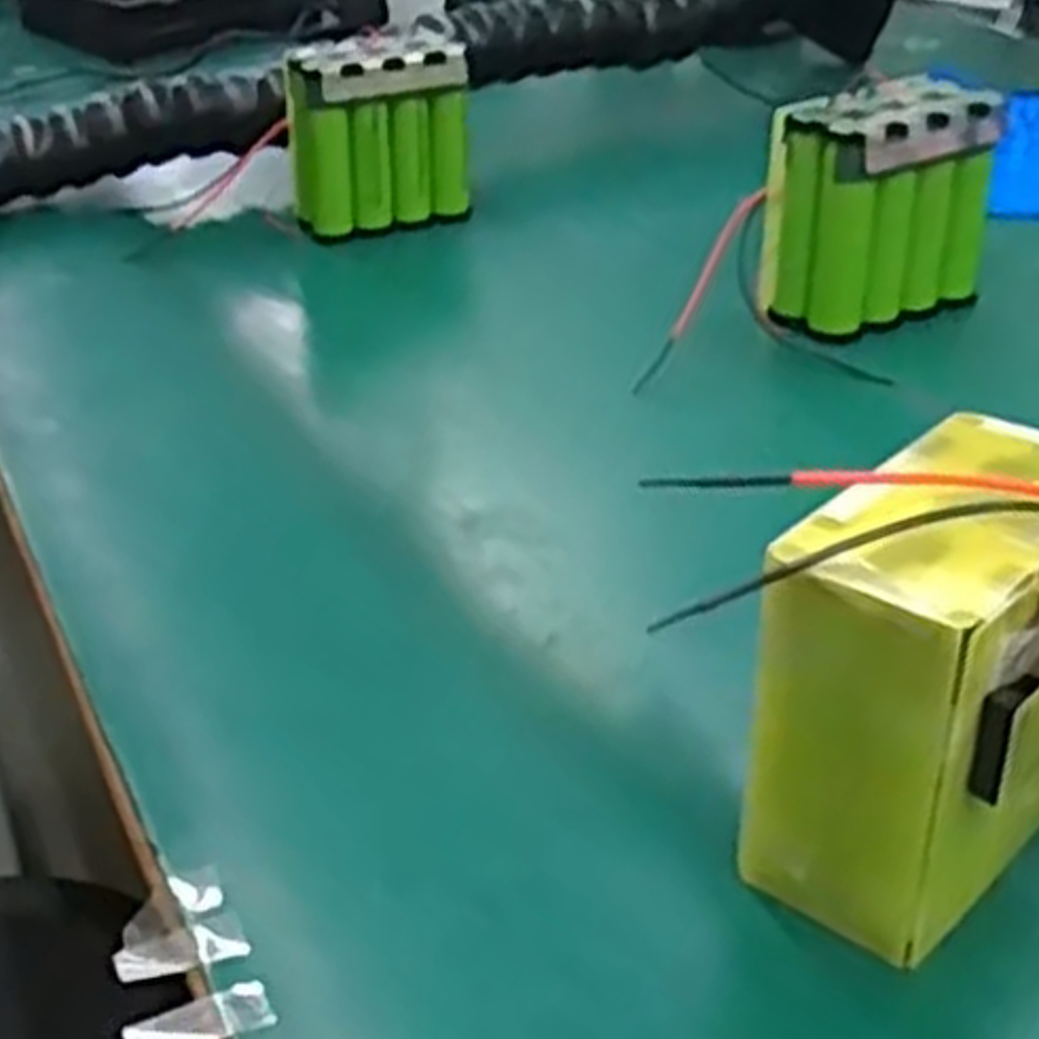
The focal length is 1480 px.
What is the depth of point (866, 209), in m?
0.968
